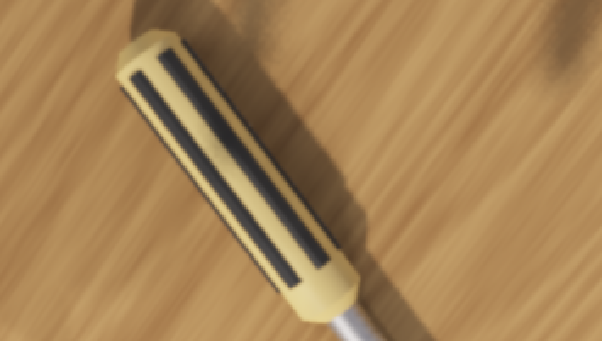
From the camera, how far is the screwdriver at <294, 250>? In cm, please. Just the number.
22.1

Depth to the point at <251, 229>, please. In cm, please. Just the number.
22.0

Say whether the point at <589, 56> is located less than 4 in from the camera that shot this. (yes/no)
no

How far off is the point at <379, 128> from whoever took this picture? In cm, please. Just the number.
23.0

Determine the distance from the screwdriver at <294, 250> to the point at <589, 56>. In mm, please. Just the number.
68

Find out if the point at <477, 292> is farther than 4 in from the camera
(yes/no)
yes

